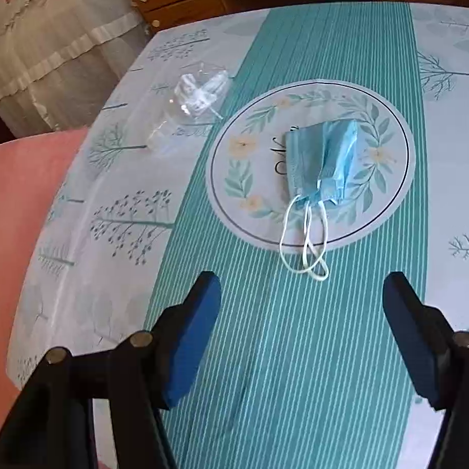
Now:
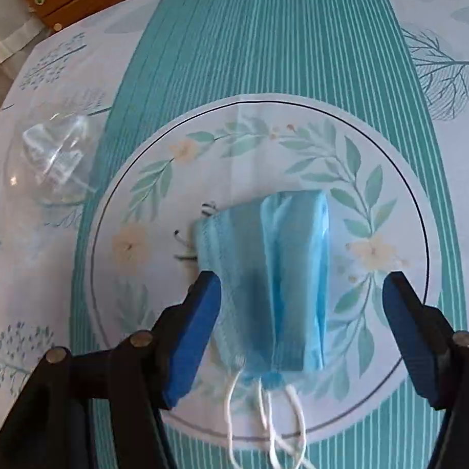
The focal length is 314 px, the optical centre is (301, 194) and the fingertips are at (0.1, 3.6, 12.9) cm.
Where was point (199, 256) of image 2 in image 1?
[287, 149]
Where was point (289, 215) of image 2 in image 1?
[337, 127]
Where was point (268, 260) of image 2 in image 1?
[324, 143]
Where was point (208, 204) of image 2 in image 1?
[294, 127]
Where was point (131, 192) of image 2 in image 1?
[247, 119]
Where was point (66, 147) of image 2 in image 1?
[209, 89]
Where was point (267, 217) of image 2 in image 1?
[326, 128]
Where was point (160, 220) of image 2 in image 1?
[265, 132]
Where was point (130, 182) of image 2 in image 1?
[247, 115]
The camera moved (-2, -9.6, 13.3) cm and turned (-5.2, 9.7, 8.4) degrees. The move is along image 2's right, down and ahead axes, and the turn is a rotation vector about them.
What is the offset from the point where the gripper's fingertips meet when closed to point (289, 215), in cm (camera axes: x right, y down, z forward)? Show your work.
Match in image 1: (337, 127)
Lens distortion: small
Corrected for the turn = (337, 127) rotated by (5.2, -9.7, -8.4) degrees = (272, 96)
Parallax in y = 96 − 215 = -119 px
Pixels from centre = 96 − 194 = -98 px
Depth = (focal length × move down − pixels from centre × move ahead) / parallax = (314 × (-9.6) − (-98) × 13.3) / (-119) = (-3014.4 − (-1303.4)) / (-119) = -1711 / (-119) = 14.4 cm
Right of the camera = (x − centre x) × depth / focal length = (289 − 301) × 14.4 / 314 = -0.6 cm
Down from the camera = (y − centre y) × depth / focal length = (215 − 194) × 14.4 / 314 = 1.0 cm
From the fingertips = (right, down, depth) − fingertips = (-0.6, 1.0, 14.4) − (0.1, 3.6, 12.9) = (-0.7, -2.6, 1.5) cm
Between the fingers? no
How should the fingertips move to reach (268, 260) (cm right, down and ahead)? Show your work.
Match in image 1: (324, 143)
Lens distortion: small
Corrected for the turn = (324, 143) rotated by (5.2, -9.7, -8.4) degrees = (261, 114)
Parallax in y = 114 − 260 = -146 px
Pixels from centre = 114 − 194 = -80 px
Depth = (focal length × move down − pixels from centre × move ahead) / parallax = (314 × (-9.6) − (-80) × 13.3) / (-146) = (-3014.4 − (-1064)) / (-146) = -1950.4 / (-146) = 13.4 cm
Right of the camera = (x − centre x) × depth / focal length = (268 − 301) × 13.4 / 314 = -1.4 cm
Down from the camera = (y − centre y) × depth / focal length = (260 − 194) × 13.4 / 314 = 2.8 cm
From the fingertips = (right, down, depth) − fingertips = (-1.4, 2.8, 13.4) − (0.1, 3.6, 12.9) = (-1.5, -0.8, 0.5) cm
Between the fingers? maybe
